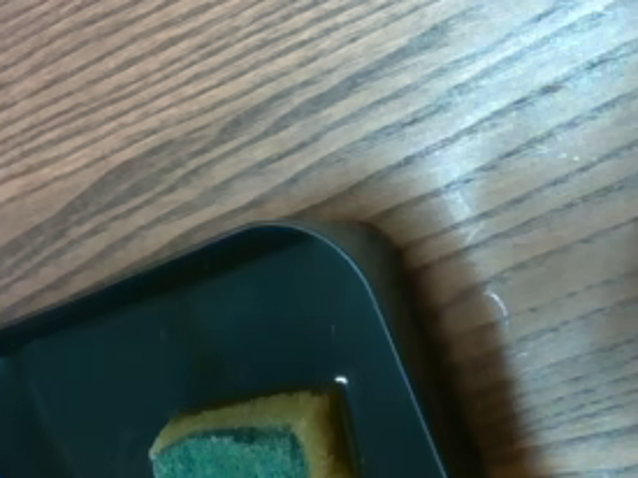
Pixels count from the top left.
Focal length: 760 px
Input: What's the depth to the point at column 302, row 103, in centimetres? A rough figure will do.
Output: 22cm.
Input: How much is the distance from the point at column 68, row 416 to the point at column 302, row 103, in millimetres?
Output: 135mm.
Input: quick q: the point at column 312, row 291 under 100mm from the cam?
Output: No.
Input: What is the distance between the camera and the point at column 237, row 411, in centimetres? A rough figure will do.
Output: 23cm.
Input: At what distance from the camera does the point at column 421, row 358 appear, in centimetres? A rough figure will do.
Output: 20cm.
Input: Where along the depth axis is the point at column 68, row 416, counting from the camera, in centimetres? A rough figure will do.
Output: 27cm.
